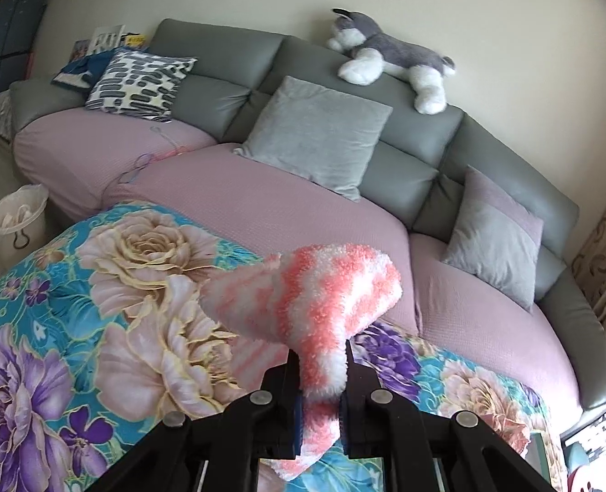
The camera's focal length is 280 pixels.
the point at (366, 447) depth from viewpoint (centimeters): 5.8
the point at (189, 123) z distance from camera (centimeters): 100.6
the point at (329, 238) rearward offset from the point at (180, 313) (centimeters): 29.6
